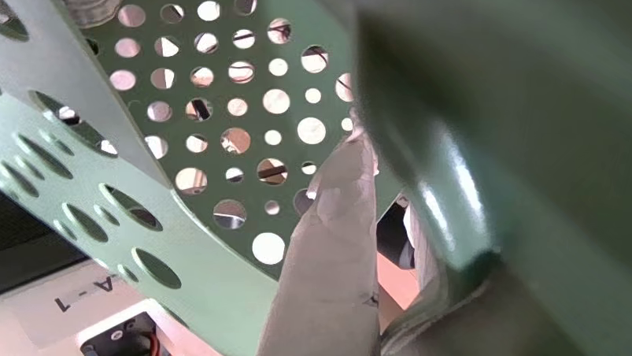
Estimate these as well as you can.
- What is the depth value of point x=186, y=352?
- 39.4 cm
- In this picture, how far from the camera is point x=16, y=276?
- 38.4 cm
- Compute the depth of point x=106, y=313 in camera coordinates.
- 38.8 cm
- Need depth of point x=46, y=283 from the camera.
- 39.1 cm
- what depth is point x=159, y=350 at
- 40.3 cm
- Length of the straight line joining point x=159, y=350 and point x=16, y=276?
- 11.8 cm
